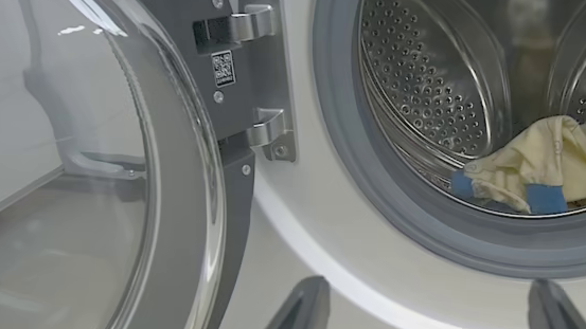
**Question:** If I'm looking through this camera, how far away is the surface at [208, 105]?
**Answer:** 341 mm

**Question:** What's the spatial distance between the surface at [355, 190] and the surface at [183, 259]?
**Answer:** 144 mm

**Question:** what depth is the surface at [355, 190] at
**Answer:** 384 mm

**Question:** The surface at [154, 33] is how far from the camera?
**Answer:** 217 mm

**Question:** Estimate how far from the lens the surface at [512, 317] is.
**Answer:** 399 mm

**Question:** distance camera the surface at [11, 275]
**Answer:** 274 mm

